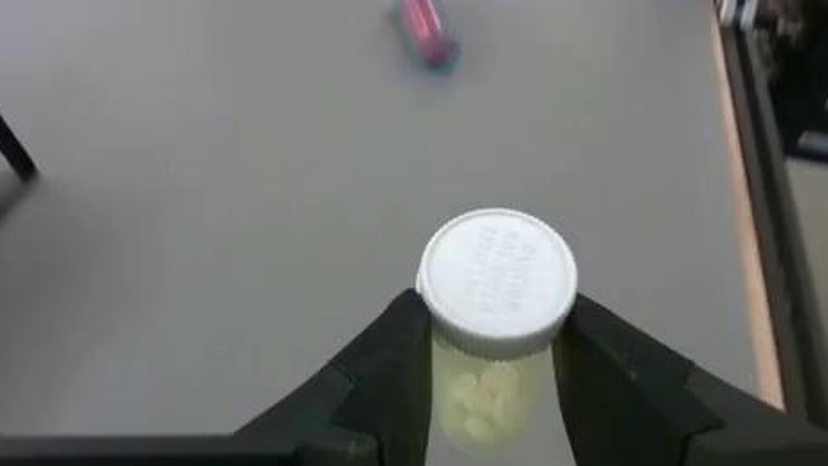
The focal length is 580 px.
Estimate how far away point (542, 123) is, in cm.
24.7
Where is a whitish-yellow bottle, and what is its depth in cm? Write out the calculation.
Location: (497, 263)
Endpoints: (431, 312), (549, 350)
Apparent size = sqrt((549 - 431)**2 + (350 - 312)**2) = 124 px
Real size ~ 2.0 cm
Distance = focal length * real size / apparent size = 580 * 2.0 / 124 = 9.4 cm
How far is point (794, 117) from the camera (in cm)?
40.8
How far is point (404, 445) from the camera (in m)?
0.072
